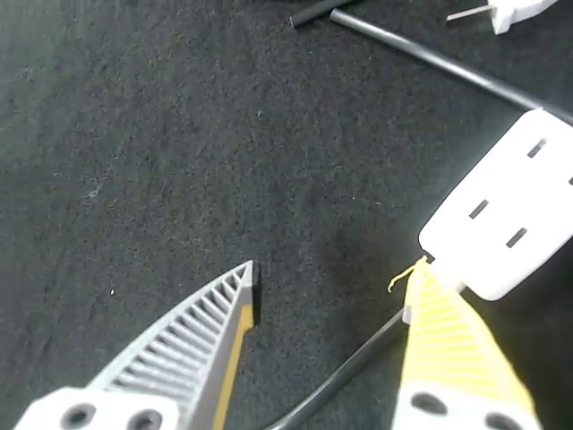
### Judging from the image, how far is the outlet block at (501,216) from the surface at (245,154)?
About 4 inches.

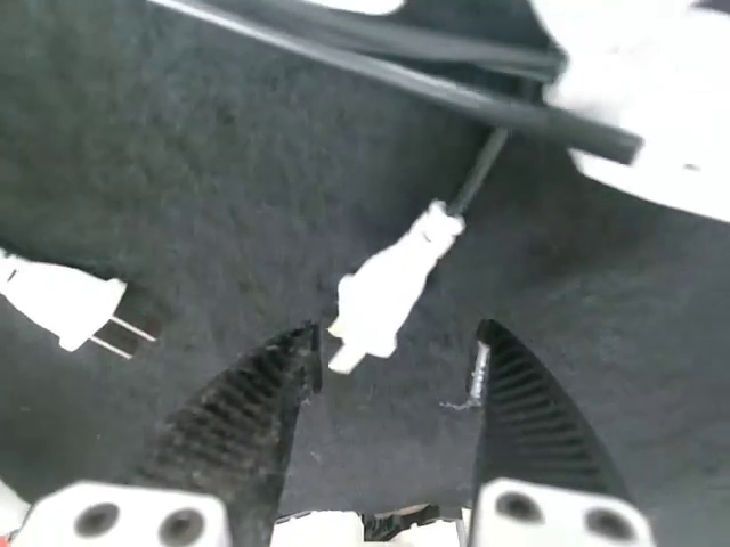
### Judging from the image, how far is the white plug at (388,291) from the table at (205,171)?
About 2 inches.

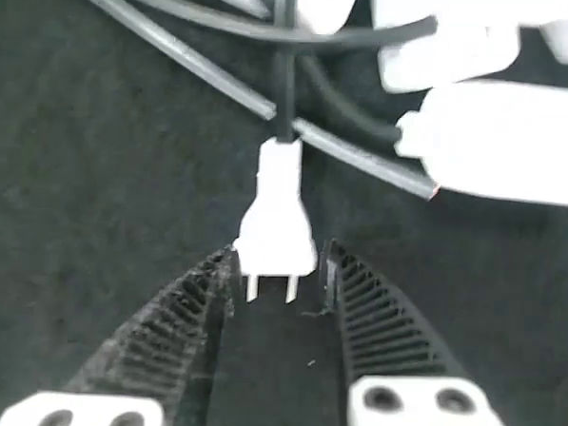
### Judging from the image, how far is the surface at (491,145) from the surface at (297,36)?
About 2 inches.

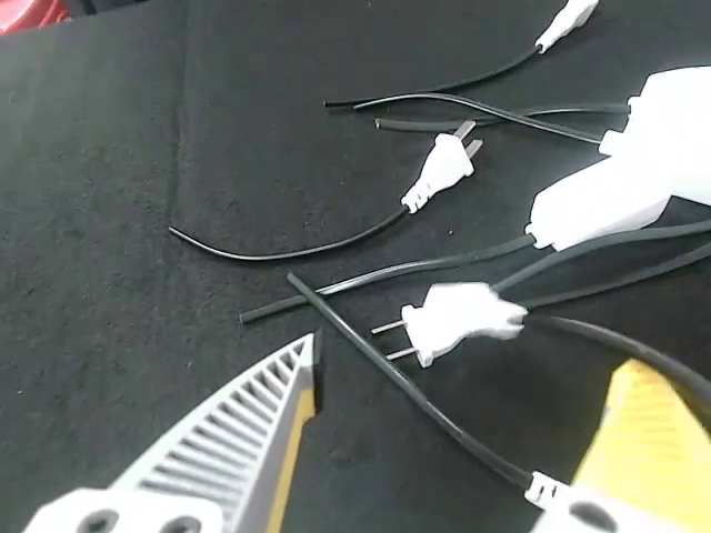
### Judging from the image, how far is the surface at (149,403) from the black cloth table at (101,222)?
About 4 inches.

